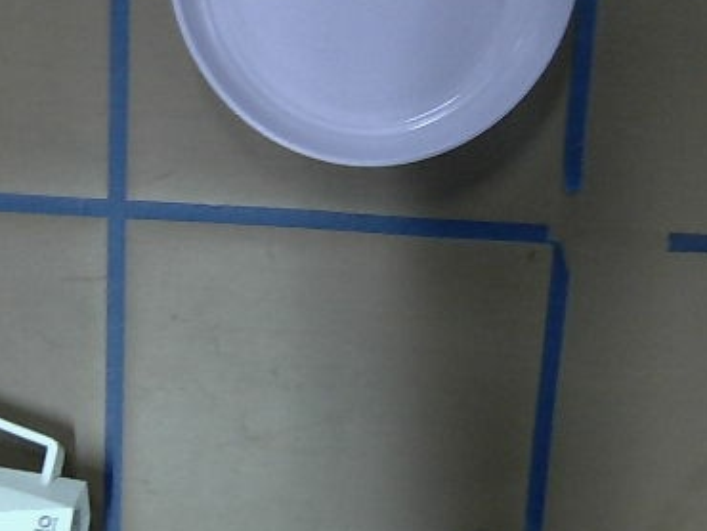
**Question:** How much distance separates the camera from the point at (493, 172)?
**Answer:** approx. 18.7in

**Question:** How far is the point at (671, 365) from where the picture was taken?
**Answer:** approx. 19.3in

**Question:** I'm checking: the point at (125, 501) further than 50in from the camera? Return a boolean.
**Answer:** false

**Question:** So how far away from us is the point at (197, 62) in this picture?
**Answer:** approx. 17.4in

**Question:** Has the point at (306, 67) got more than 10in of space between it and the camera? Return a boolean.
**Answer:** true

**Question:** Tell me the distance from the camera to the point at (686, 369).
**Answer:** approx. 19.3in

